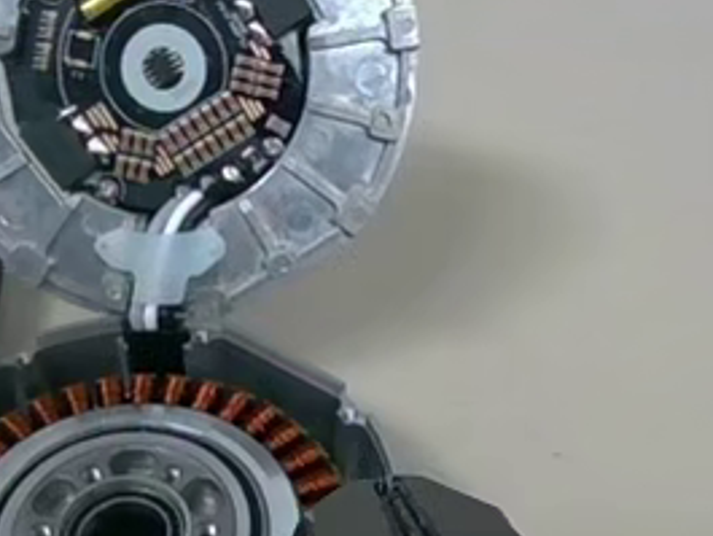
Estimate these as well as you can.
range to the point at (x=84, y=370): 20.6 cm
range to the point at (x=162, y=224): 20.4 cm
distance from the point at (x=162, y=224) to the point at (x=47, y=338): 3.1 cm
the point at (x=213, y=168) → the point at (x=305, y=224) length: 2.1 cm
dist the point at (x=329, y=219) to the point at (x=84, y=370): 5.6 cm
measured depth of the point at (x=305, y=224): 20.7 cm
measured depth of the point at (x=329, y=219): 20.7 cm
